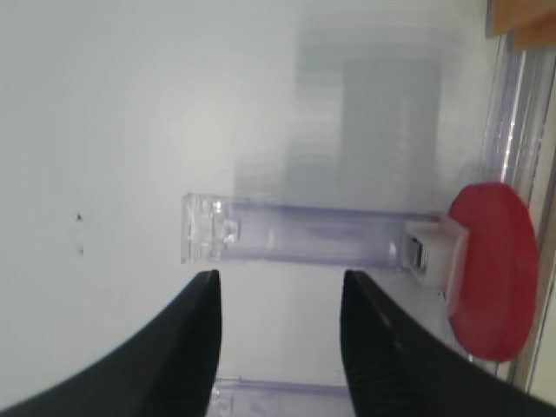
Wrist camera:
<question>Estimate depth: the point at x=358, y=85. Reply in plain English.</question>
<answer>Maybe 23.0 centimeters.</answer>
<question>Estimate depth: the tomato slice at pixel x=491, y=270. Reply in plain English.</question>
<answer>Maybe 18.1 centimeters.</answer>
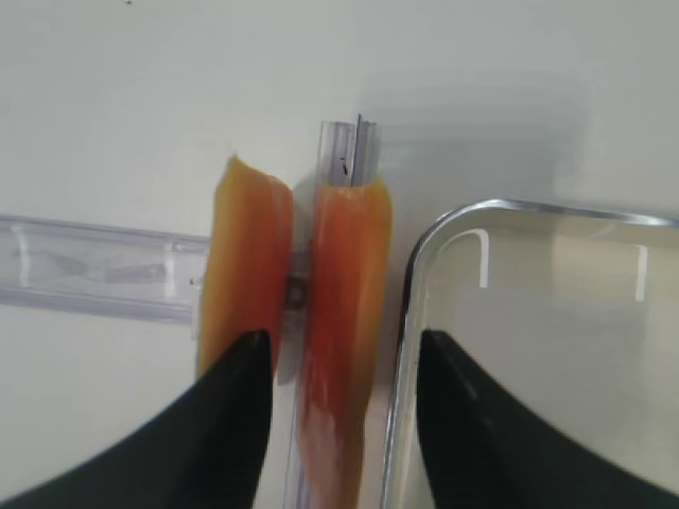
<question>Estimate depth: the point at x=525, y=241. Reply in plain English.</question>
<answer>Maybe 20.0 centimeters.</answer>
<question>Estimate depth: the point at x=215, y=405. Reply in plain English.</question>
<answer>Maybe 8.3 centimeters.</answer>
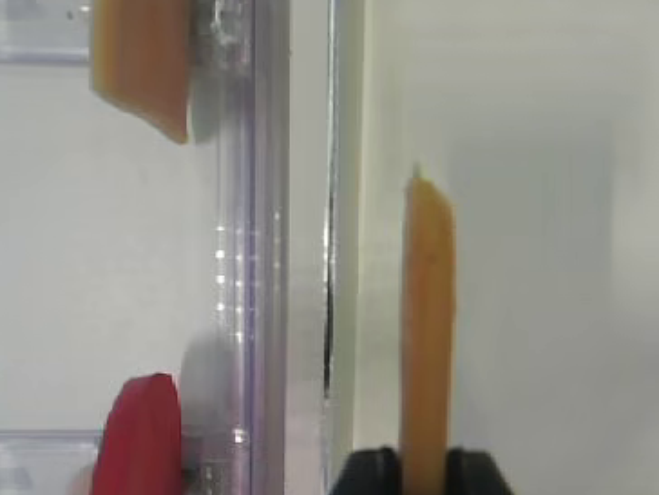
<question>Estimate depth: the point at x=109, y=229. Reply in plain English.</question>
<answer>Maybe 29.3 centimeters.</answer>
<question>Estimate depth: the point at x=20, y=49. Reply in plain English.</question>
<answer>Maybe 29.0 centimeters.</answer>
